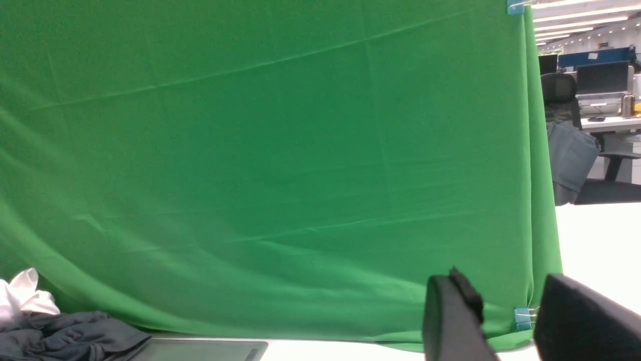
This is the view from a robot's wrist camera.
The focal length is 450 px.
**Question:** How far is the spot at pixel (63,20) from me, looking through this camera? Roughly is fine.
**Answer:** The spot at pixel (63,20) has a depth from the camera of 70 centimetres.

**Question:** If I'm looking through this camera, how far away is the spot at pixel (349,140)? Roughly is fine.
**Answer:** The range from the camera to the spot at pixel (349,140) is 63 centimetres.

**Question:** What distance is there between the green backdrop seen at (275,150) and the spot at pixel (63,20)? Roughly is fine.
**Answer:** The Euclidean distance from the green backdrop seen at (275,150) to the spot at pixel (63,20) measures 39 centimetres.

**Question:** Which of the spot at pixel (64,277) or the green backdrop seen at (275,150) is the shorter distance from the camera?
**Answer:** Measured from the camera, the closer of the spot at pixel (64,277) and the green backdrop seen at (275,150) is the green backdrop seen at (275,150).

**Question:** The spot at pixel (233,277) vs the spot at pixel (441,145): is the first one nearer the camera?
**Answer:** no

**Question:** Report the depth value at the spot at pixel (58,15). Roughly is fine.
**Answer:** From where the picture was taken, the spot at pixel (58,15) is about 70 centimetres away.

**Question:** What's the camera's distance to the spot at pixel (329,296)? Roughly is fine.
**Answer:** The camera sees the spot at pixel (329,296) at a depth of 70 centimetres.

**Question:** Estimate, in the real 3D scene, the distance from the spot at pixel (64,277) to the spot at pixel (441,145). Roughly is fine.
**Answer:** In the real scene, the spot at pixel (64,277) and the spot at pixel (441,145) are separated by 69 centimetres, point to point.

